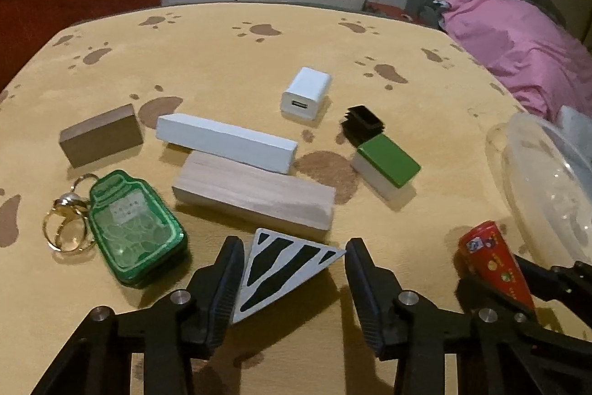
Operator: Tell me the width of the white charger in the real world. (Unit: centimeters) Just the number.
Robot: 2.8
